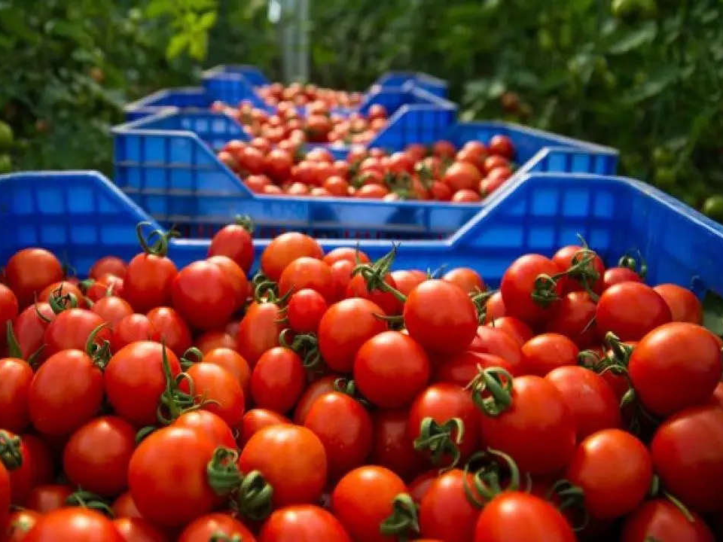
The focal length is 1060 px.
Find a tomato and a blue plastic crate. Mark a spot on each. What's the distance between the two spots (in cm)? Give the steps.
Tomato: pixel (705, 455), depth ≈ 45.0 cm
Blue plastic crate: pixel (217, 194), depth ≈ 77.9 cm
Offset across the image ≈ 27.0 cm
Depth offset = 77.9 - 45.0 = 32.9 cm
Total distance = √(offset across the image² + depth offset²) = √(27.0² + 32.9²) = 42.6 cm
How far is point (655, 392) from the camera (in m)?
0.48
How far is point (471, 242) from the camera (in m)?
0.68
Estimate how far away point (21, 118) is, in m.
1.02
